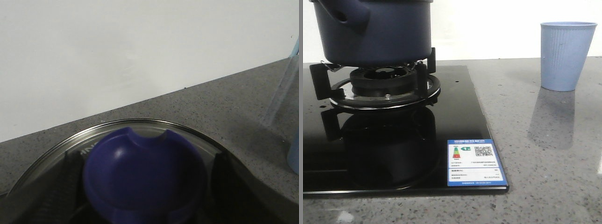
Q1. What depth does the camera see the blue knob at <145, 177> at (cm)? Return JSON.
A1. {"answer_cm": 10.5}

